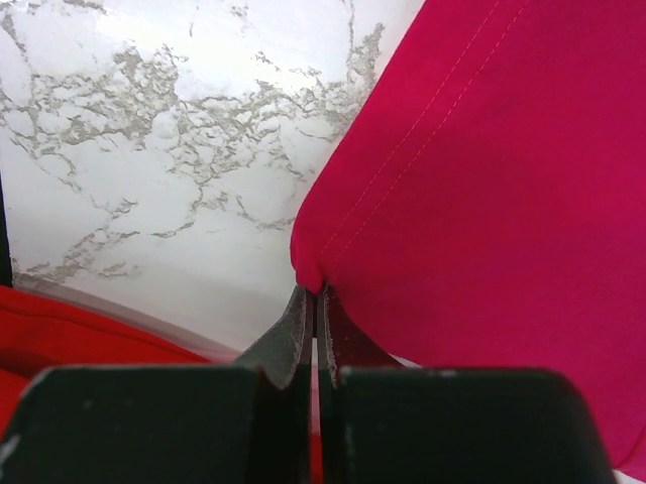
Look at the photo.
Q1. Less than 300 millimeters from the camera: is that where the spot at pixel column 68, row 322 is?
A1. Yes

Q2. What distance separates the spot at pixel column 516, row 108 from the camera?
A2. Approx. 4.5 inches

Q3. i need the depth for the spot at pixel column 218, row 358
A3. Approx. 6.7 inches

